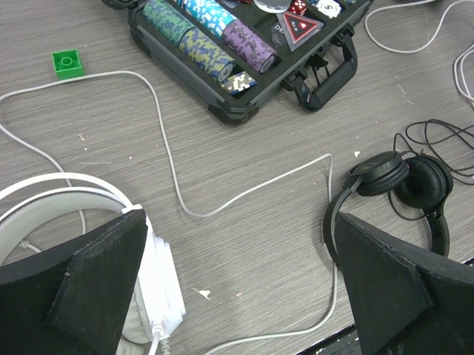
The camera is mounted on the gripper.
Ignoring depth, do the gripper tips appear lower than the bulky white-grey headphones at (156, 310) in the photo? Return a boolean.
False
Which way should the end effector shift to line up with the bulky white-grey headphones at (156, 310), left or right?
left
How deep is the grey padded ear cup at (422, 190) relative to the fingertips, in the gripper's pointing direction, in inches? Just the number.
6.4
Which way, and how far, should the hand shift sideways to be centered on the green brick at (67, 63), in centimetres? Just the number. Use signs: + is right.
-23.1
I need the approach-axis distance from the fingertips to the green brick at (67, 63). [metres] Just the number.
0.304
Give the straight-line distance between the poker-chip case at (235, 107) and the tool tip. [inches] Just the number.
10.4
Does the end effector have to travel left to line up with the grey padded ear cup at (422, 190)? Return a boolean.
False
